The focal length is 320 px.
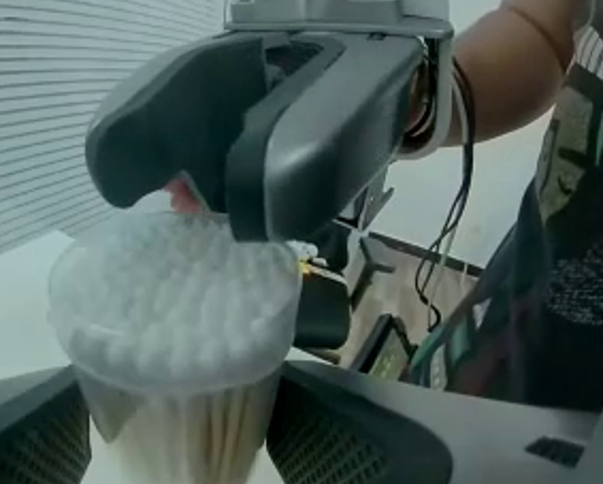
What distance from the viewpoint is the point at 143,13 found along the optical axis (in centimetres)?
56.2

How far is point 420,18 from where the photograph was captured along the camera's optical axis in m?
0.124

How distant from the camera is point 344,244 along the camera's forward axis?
1297 millimetres

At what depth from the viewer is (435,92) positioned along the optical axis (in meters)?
0.137

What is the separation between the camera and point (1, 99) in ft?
1.067

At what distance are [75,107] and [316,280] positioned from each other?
90.4 cm

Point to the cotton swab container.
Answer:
(177,350)

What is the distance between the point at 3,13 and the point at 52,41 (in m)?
0.107

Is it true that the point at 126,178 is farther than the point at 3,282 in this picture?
No

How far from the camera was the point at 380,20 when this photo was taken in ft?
0.386

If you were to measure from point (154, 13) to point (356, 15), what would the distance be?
29.02 inches

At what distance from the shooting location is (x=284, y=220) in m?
0.069

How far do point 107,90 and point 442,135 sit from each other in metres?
0.664

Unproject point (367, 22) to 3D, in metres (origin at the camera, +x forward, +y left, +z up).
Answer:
(0.119, -0.032, 0.085)

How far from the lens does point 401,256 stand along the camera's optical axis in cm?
244.1

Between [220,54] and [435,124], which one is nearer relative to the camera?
[220,54]

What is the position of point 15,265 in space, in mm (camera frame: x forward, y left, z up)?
(383, 452, -50)

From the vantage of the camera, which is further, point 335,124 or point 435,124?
point 435,124
